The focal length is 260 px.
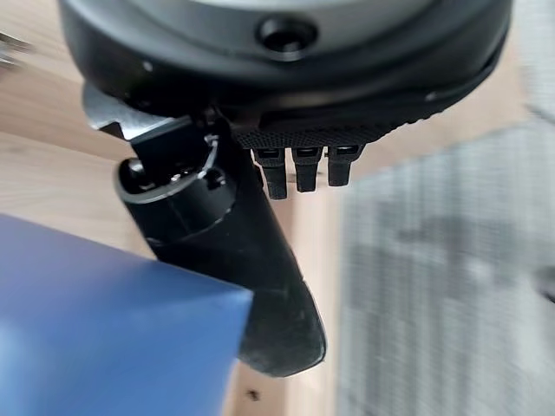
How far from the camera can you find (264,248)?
0.080m

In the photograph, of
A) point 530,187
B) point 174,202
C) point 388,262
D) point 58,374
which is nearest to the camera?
point 58,374

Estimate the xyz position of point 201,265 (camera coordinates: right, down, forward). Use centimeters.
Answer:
(-2.2, 1.4, 7.7)

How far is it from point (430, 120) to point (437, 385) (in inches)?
20.67

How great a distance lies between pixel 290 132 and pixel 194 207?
0.031 m

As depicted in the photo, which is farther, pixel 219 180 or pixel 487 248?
pixel 487 248

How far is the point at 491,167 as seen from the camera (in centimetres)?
51.7

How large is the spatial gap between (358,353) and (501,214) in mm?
443

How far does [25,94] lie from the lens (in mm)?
332

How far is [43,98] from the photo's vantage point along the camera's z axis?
0.343 m

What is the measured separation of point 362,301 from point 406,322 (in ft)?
0.361

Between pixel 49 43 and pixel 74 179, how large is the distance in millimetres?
339

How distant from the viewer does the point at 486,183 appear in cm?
52.0

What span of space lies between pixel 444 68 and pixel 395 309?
660 mm

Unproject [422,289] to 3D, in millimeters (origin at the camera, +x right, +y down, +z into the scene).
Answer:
(321, 160, 578)

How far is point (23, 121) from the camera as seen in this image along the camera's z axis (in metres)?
0.396

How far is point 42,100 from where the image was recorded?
34.6 centimetres

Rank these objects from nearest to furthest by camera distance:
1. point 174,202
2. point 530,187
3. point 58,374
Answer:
point 58,374, point 174,202, point 530,187

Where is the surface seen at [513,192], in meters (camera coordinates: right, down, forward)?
(0.443, -0.044, 0.490)

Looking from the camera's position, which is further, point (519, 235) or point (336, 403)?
point (336, 403)

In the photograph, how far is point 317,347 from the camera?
0.414ft

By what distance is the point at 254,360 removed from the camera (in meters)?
0.118
